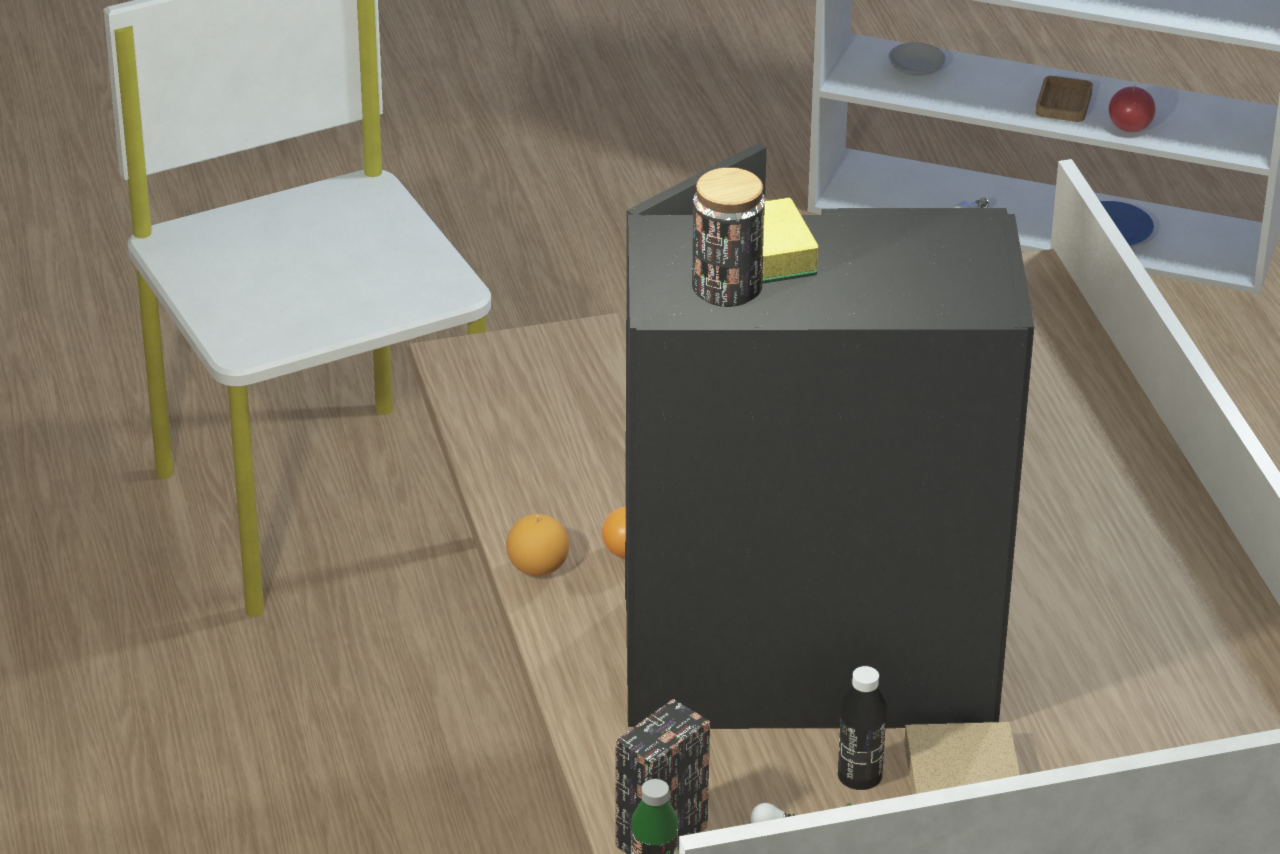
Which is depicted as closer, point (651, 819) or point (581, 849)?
point (651, 819)

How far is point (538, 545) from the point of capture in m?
4.46

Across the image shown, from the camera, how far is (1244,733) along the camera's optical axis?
427.7cm

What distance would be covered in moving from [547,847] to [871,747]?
941mm

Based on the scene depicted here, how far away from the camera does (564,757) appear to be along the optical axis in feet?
13.90

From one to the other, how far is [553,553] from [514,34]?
245.4 centimetres

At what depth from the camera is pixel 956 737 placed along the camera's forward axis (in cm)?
422.1

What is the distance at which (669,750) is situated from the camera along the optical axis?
4.00 metres

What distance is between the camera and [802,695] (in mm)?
4247

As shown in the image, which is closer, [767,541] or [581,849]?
[767,541]

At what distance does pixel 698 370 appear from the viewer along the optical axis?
12.977 ft

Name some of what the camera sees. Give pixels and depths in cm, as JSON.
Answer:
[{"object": "jar", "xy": [728, 237], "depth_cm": 389.4}, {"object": "bottle", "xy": [654, 821], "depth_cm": 397.1}]

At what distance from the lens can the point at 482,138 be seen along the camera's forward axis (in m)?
6.45

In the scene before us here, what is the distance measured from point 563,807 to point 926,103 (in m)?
1.62

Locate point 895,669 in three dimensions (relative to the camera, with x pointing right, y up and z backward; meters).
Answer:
(0.304, -0.288, -4.224)

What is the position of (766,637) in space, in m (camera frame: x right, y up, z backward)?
(0.149, -0.248, -4.192)

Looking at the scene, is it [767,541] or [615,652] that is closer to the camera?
[767,541]

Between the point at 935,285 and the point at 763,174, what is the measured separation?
34.1 centimetres
